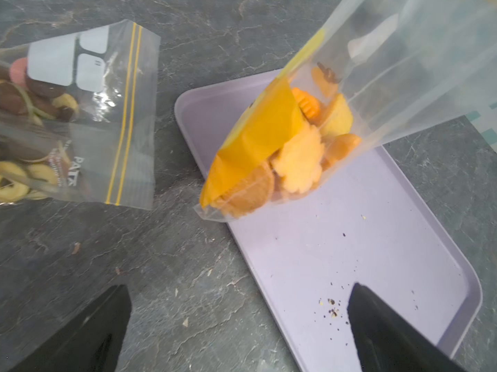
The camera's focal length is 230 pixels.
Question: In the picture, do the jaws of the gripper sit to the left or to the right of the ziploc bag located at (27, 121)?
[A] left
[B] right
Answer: [B] right

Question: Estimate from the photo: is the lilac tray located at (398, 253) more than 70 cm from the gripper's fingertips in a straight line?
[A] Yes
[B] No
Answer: [B] No

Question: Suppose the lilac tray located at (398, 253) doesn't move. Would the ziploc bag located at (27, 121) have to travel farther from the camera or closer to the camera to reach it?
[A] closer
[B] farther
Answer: [B] farther

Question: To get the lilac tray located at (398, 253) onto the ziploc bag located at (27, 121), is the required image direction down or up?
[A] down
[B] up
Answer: [B] up

